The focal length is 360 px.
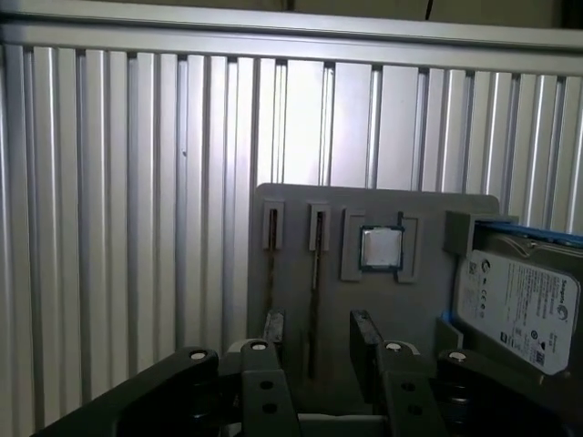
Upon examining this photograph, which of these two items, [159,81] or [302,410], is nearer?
[159,81]

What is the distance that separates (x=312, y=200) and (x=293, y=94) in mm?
88

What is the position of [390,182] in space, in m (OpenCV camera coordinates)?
(0.082, -0.034, 0.302)

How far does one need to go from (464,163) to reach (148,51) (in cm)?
27.6

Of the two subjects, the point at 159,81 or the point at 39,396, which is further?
the point at 39,396

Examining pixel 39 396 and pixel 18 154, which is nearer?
pixel 18 154

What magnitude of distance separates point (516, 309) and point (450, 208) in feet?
0.32

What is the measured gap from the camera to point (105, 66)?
11.22 inches

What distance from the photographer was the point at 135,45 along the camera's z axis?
283mm

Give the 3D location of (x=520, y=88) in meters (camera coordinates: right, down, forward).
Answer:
(0.192, -0.113, 0.300)

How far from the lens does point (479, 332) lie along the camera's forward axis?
0.863 feet

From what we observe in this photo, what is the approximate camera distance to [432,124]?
11.78 inches

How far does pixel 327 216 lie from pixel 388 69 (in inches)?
5.24

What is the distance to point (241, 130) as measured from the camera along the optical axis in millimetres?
294

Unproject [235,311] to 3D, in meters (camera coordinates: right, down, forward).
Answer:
(-0.049, 0.076, 0.308)

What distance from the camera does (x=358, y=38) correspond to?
0.952 feet

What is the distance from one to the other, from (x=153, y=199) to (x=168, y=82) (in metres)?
0.10

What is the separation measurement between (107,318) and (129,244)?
0.07 metres

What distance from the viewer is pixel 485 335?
0.839 feet

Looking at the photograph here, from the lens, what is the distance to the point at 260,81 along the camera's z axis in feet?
0.95

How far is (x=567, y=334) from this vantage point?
18.9cm
